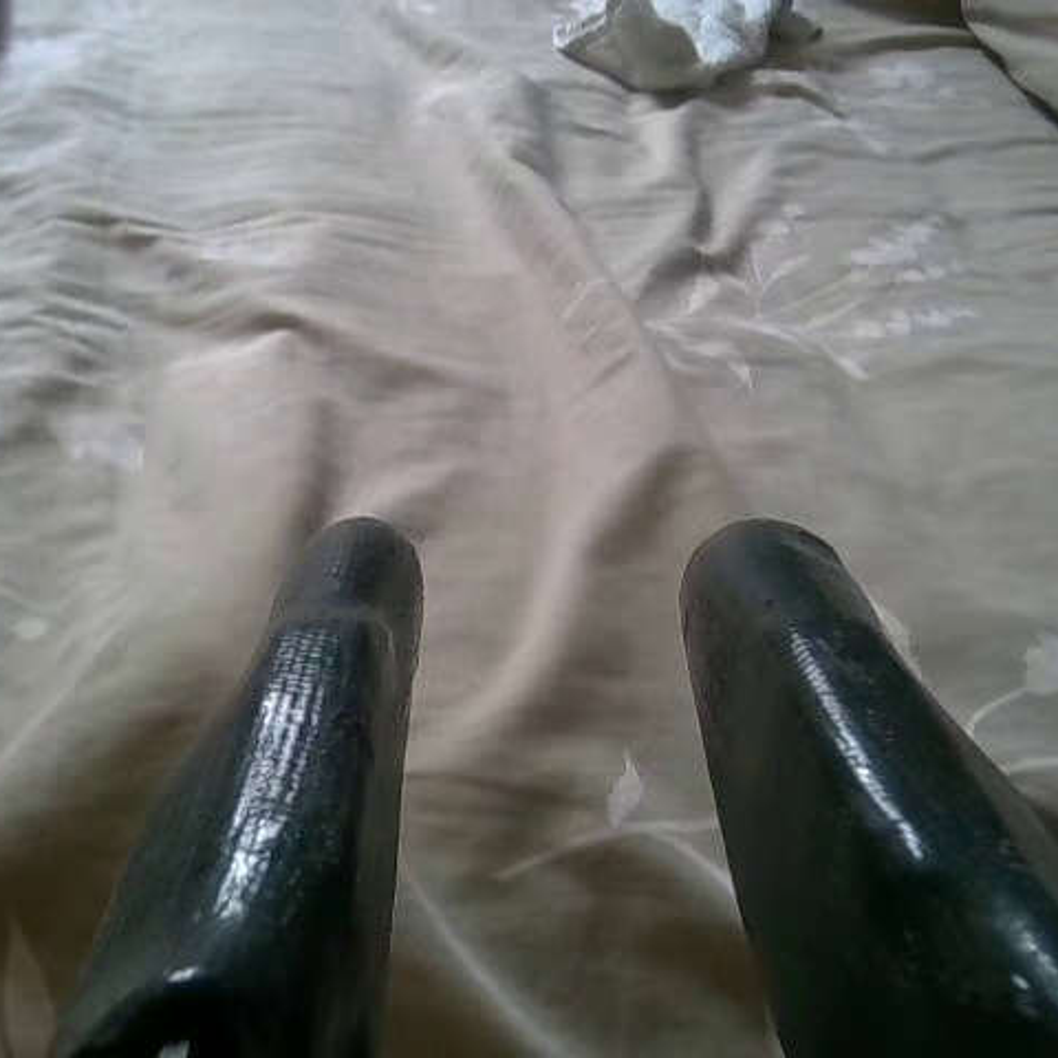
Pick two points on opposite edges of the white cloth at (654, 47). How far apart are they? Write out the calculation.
Actual size ~ 13.0 cm
Endpoints: (556, 47), (768, 47)
Apparent size = 768 - 556 = 212 px
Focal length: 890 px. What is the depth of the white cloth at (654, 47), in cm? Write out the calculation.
Distance from the camera = focal length * actual size / apparent size = 890 * 13.0 / 212 = 54.6 cm
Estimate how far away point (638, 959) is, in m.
0.203
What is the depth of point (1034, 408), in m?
0.333
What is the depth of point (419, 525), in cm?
26.8
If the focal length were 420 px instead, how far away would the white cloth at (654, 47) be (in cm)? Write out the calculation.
Distance from the camera = focal length * actual size / apparent size = 420 * 13.0 / 212 = 25.8 cm
